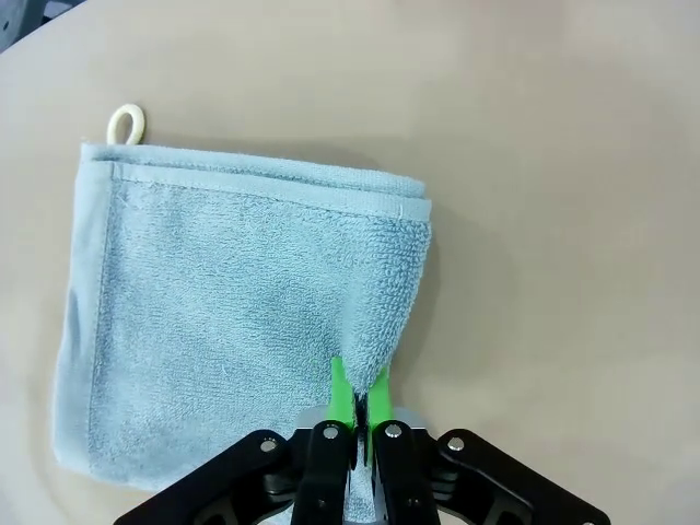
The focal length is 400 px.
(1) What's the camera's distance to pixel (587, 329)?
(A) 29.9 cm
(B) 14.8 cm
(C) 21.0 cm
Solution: B
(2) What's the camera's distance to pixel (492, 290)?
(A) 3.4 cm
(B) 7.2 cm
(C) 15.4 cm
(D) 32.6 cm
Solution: C
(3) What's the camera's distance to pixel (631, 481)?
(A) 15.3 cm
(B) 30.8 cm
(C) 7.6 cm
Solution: A
